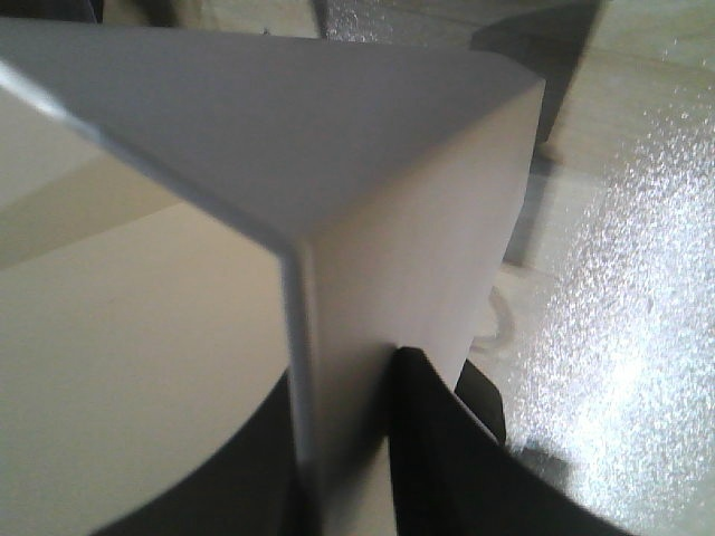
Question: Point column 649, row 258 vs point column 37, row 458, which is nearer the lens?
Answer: point column 37, row 458

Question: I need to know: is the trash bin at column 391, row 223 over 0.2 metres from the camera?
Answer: no

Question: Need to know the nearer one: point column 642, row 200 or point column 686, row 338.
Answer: point column 642, row 200

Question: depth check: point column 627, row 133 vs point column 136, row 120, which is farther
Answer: point column 627, row 133

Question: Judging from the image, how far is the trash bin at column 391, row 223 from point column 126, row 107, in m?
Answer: 0.050 metres

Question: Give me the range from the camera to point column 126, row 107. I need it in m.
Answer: 0.097 metres

